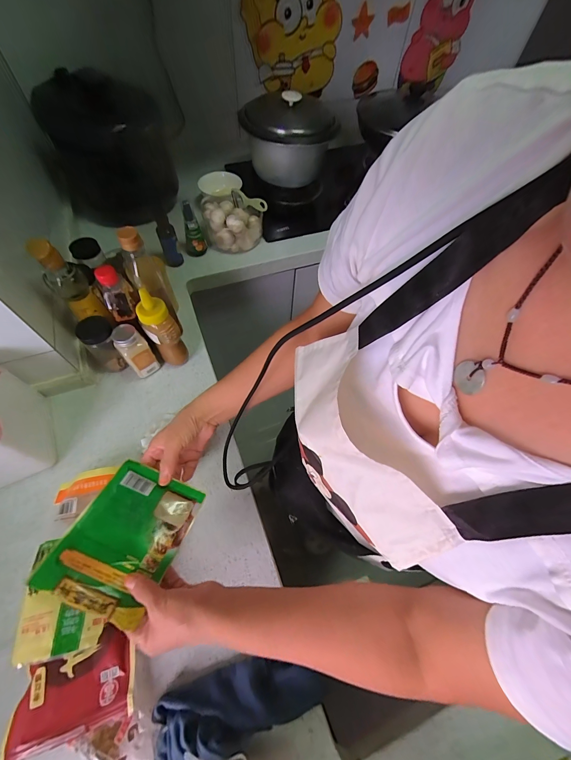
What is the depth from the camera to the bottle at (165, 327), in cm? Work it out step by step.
Edge pixels: (138, 289), (184, 364)
Actual span across the view ≈ 17.1 cm
Span in pixels = √((184 - 138)² + (364 - 289)²) = 88 px
Focal length ≈ 300 px
Depth = focal length × actual span / span in pixels = 300 × 17.1 / 88 = 58.3 cm
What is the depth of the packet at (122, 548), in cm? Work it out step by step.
Edge pixels: (150, 467), (76, 609)
Actual span across the view ≈ 19.4 cm
Span in pixels = √((150 - 76)² + (609 - 467)²) = 160 px
Depth = focal length × actual span / span in pixels = 300 × 19.4 / 160 = 36.4 cm
